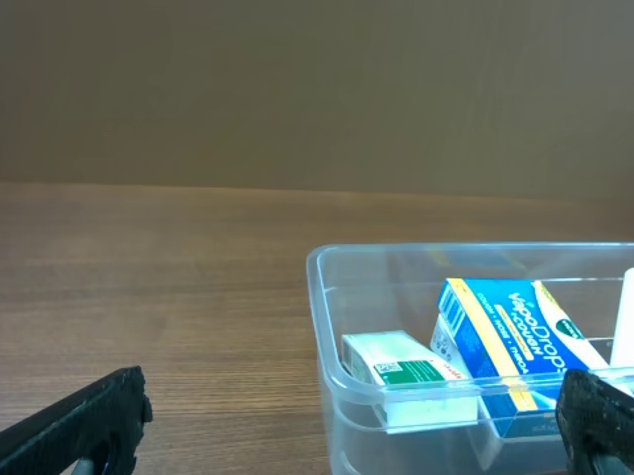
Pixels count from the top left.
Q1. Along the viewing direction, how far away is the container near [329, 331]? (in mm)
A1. 228 mm.

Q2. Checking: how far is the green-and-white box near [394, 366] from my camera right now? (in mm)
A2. 241 mm.

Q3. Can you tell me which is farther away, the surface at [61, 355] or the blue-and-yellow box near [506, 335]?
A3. The surface at [61, 355].

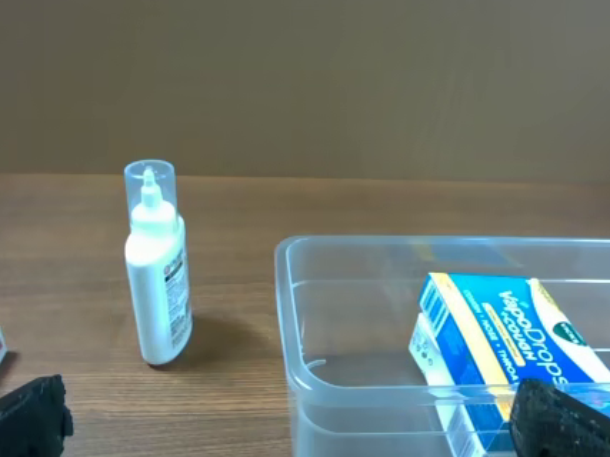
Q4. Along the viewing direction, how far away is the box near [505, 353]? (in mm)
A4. 251 mm.

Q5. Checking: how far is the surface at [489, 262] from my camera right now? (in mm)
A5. 318 mm.

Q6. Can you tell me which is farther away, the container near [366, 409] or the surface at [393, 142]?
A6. The surface at [393, 142].

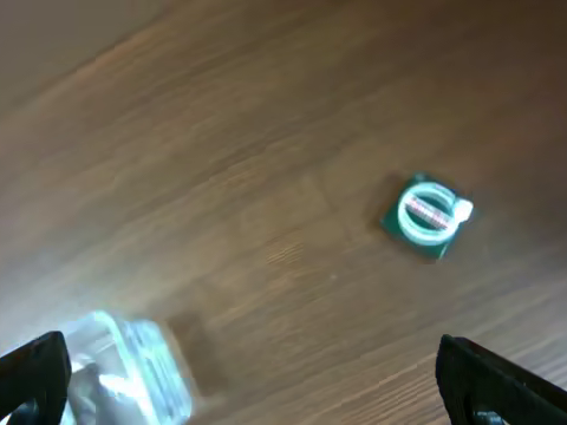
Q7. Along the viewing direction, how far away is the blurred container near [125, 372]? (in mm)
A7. 335 mm.

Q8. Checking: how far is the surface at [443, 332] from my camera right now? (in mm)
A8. 376 mm.

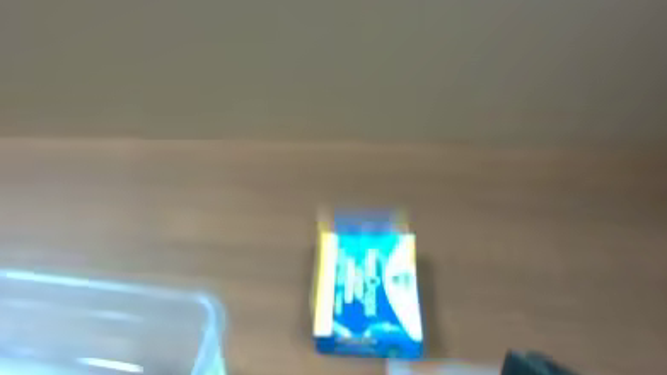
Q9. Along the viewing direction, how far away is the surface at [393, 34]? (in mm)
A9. 585 mm.

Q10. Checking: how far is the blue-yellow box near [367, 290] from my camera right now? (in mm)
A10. 473 mm.

